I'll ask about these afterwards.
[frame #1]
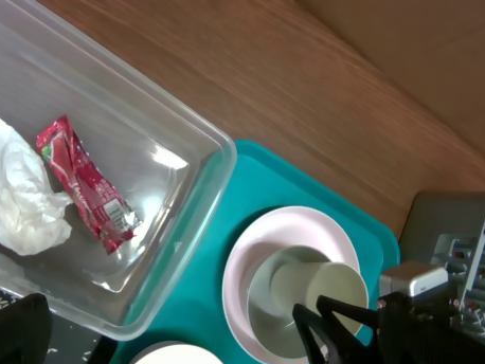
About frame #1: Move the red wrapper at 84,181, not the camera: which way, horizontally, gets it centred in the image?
right

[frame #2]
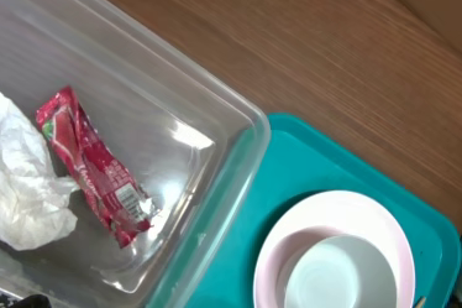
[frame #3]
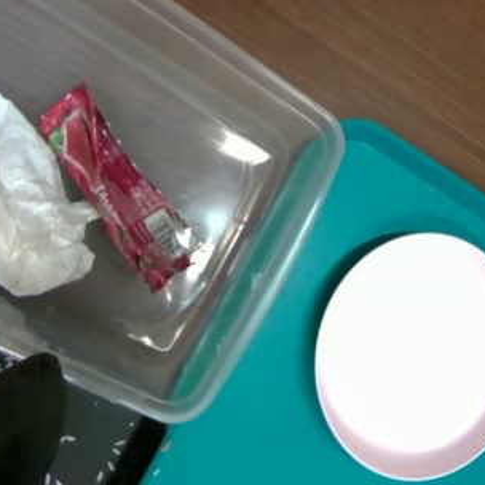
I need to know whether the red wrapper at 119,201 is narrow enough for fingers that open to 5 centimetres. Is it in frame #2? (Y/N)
Y

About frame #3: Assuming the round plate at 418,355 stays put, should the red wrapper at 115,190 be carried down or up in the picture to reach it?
down

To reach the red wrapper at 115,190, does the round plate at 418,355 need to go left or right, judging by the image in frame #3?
left

